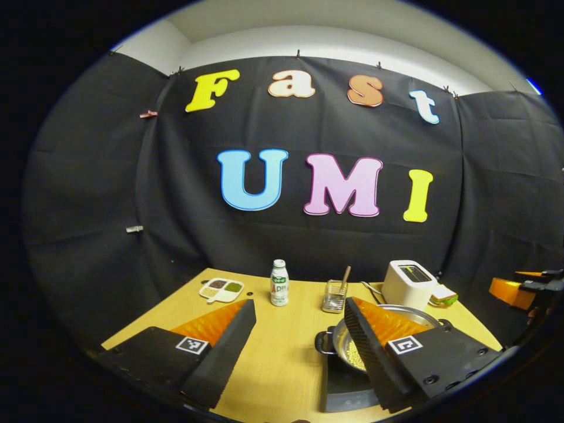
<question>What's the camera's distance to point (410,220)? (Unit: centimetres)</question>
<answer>77.3</answer>
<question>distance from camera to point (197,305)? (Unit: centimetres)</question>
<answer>54.6</answer>
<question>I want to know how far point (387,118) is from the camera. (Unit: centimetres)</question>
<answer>70.8</answer>
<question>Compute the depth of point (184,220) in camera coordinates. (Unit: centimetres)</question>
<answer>84.2</answer>
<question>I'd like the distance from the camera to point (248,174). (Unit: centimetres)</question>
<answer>82.4</answer>
